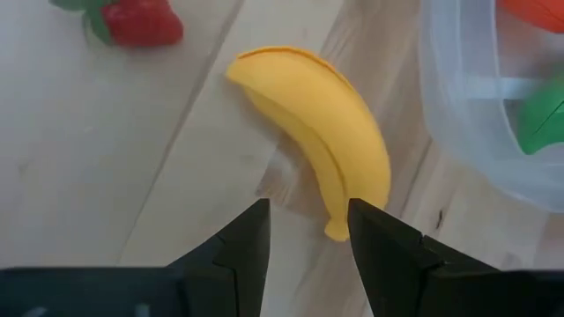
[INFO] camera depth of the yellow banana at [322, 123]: 4.4 in
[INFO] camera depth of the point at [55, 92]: 4.6 in
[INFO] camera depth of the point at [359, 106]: 4.6 in
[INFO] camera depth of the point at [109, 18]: 3.9 in
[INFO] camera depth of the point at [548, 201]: 4.8 in
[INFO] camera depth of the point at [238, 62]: 4.7 in
